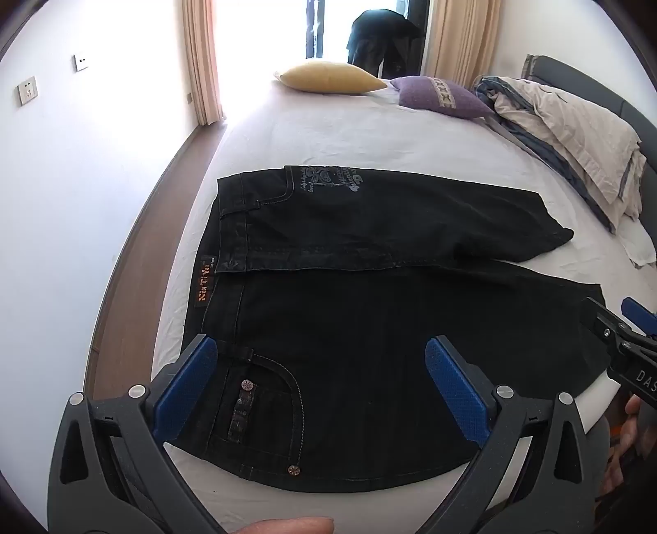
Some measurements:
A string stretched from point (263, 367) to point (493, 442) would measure 8.3 in.
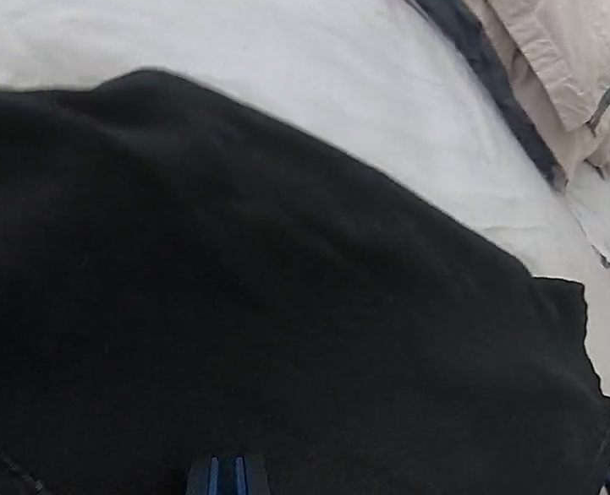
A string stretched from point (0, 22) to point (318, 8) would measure 16.0 in.
